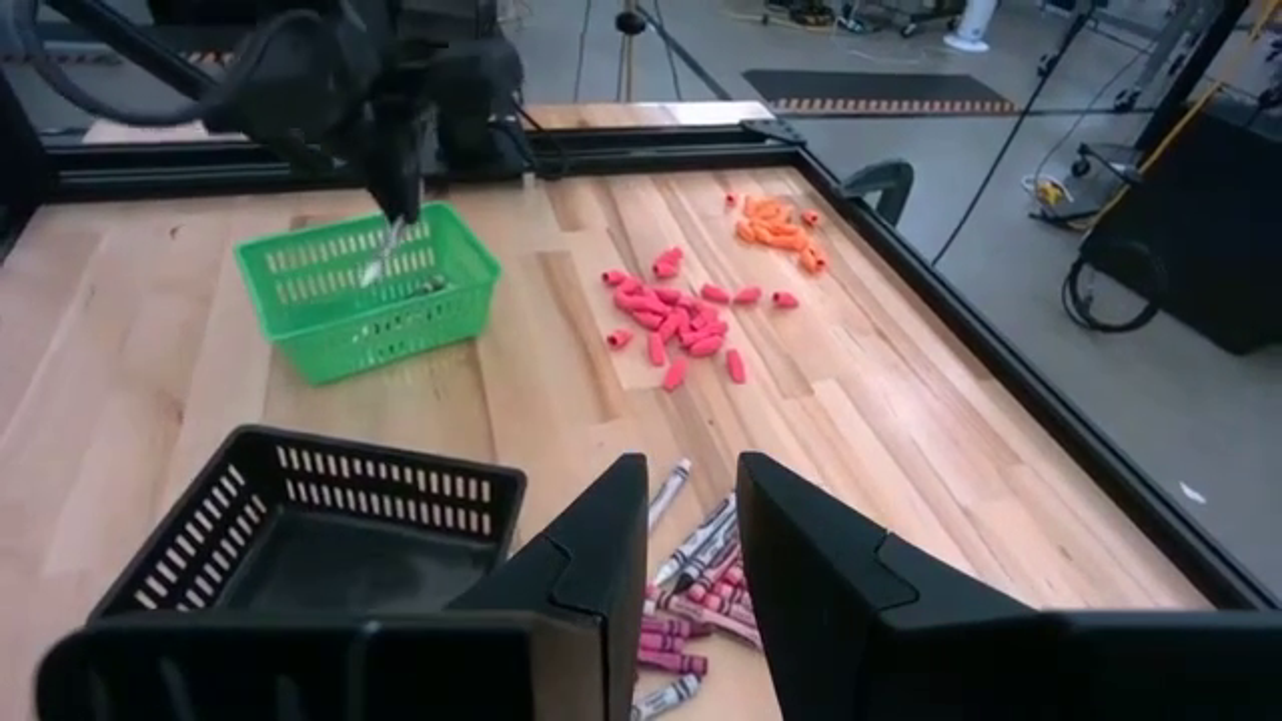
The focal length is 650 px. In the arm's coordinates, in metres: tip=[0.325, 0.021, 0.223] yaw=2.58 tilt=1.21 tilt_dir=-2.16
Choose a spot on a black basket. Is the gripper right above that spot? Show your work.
Black basket: at (317, 523)
Spot straight below the gripper: below the image
Offset right in the image ≈ -0.169 m
Offset up in the image ≈ 0.139 m
Image right, in the arm's axes = (cos(yaw), sin(yaw)) = (cos(2.58), sin(2.58)) = (-0.846, 0.533)
Image up, in the arm's axes = (-sin(yaw), cos(yaw)) = (-0.533, -0.846)
Move = offset right · image right + offset up · image up = -0.169 · (-0.846, 0.533) + 0.139 · (-0.533, -0.846) = (0.069, -0.208) m
Target = tip + move = (0.325, 0.021) + (0.069, -0.208) = (0.394, -0.187) m
Distance to move = √(0.069² + (-0.208)²) = 0.219 m
Lined up (within 0.02 m)? 0.219 ≥ 0.02, so no
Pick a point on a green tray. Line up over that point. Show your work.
Green tray: at (345, 329)
Spot straight below the gripper: below the image
Offset right in the image ≈ -0.181 m
Offset up in the image ≈ 0.248 m
Image right, in the arm's axes = (cos(yaw), sin(yaw)) = (cos(2.58), sin(2.58)) = (-0.846, 0.533)
Image up, in the arm's axes = (-sin(yaw), cos(yaw)) = (-0.533, -0.846)
Move = offset right · image right + offset up · image up = -0.181 · (-0.846, 0.533) + 0.248 · (-0.533, -0.846) = (0.021, -0.306) m
Target = tip + move = (0.325, 0.021) + (0.021, -0.306) = (0.346, -0.285) m
Distance to move = √(0.021² + (-0.306)²) = 0.307 m
Lined up already (within 0.02 m)? 0.307 ≥ 0.02, so no
